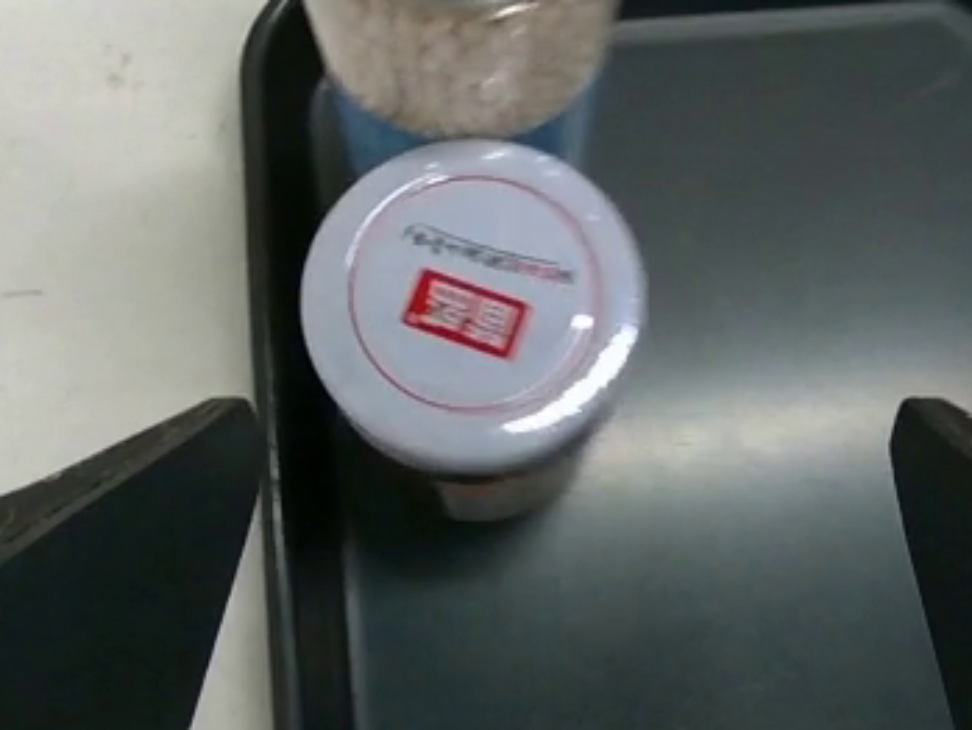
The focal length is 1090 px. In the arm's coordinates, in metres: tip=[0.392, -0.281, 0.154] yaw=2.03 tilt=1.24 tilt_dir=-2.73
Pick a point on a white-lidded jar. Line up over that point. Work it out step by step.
White-lidded jar: pixel (474, 305)
Where the gripper would land: (512, 555)
Gap right in the image: about -0.014 m
Gap up in the image: about 0.031 m
Image right, in the arm's axes = (cos(yaw), sin(yaw)) = (cos(2.03), sin(2.03)) = (-0.443, 0.896)
Image up, in the arm's axes = (-sin(yaw), cos(yaw)) = (-0.896, -0.443)
Move = gap right * image right + gap up * image up = -0.014 * (-0.443, 0.896) + 0.031 * (-0.896, -0.443) = (-0.022, -0.026) m
New position = tip + move = (0.392, -0.281) + (-0.022, -0.026) = (0.370, -0.307) m
Length of the move = sqrt((-0.022)^2 + (-0.026)^2) = 0.034 m
Already lined up (within 0.02 m)? 0.034 >= 0.02, so no
